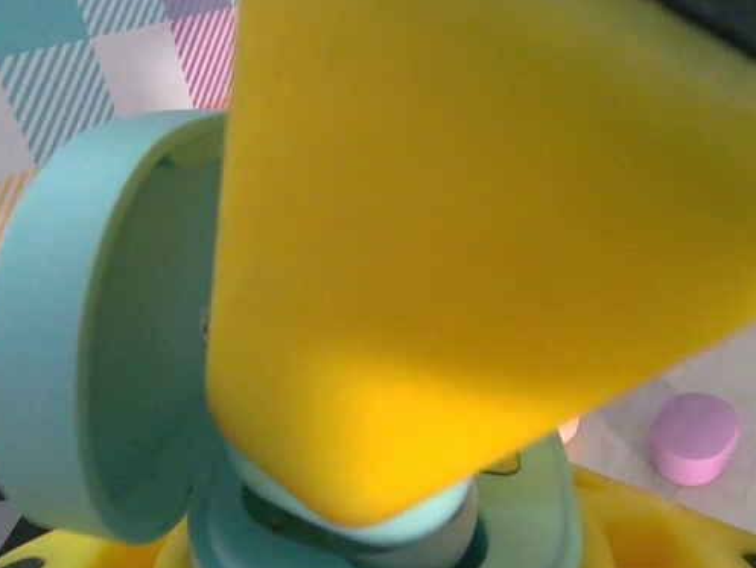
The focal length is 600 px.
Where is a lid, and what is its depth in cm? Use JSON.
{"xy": [54, 346], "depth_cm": 3.9}
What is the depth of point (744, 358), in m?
0.418
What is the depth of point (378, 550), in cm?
4.7
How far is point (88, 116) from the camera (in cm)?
53.6
